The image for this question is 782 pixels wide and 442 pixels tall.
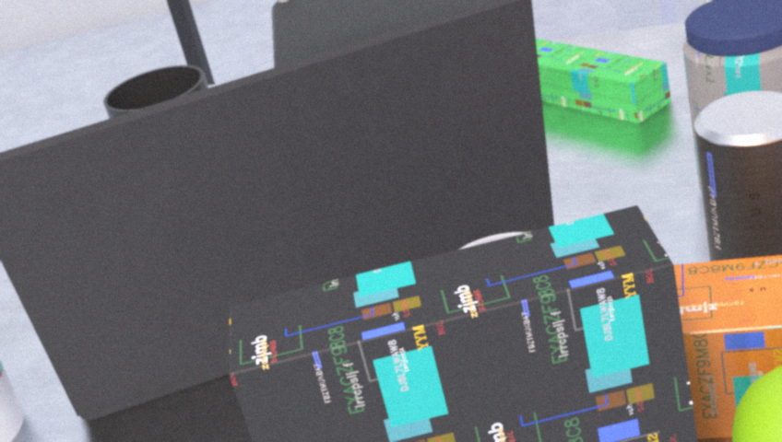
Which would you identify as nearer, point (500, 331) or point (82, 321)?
point (500, 331)

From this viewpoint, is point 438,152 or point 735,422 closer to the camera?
point 735,422

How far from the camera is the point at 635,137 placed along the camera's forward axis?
1.038m

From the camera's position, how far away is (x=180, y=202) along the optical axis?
2.538 ft

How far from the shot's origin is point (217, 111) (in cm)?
74.3

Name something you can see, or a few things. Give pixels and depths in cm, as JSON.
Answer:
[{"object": "laptop", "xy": [269, 195], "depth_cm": 79.1}]

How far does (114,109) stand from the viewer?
43.60 inches

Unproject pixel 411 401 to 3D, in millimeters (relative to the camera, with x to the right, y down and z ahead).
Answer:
(10, 85, 607)

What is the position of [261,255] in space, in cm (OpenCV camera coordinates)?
(-8.2, 2.2, 81.8)

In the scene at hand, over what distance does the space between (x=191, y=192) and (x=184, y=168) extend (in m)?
0.018

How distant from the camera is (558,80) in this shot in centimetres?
110.4

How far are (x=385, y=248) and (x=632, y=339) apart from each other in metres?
0.270

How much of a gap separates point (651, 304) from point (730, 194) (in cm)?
19.9

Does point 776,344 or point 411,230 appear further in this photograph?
point 411,230

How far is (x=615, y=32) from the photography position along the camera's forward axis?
4.033ft

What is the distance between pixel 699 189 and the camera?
0.947 metres

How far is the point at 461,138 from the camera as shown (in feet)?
2.653

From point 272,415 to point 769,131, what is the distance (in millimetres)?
341
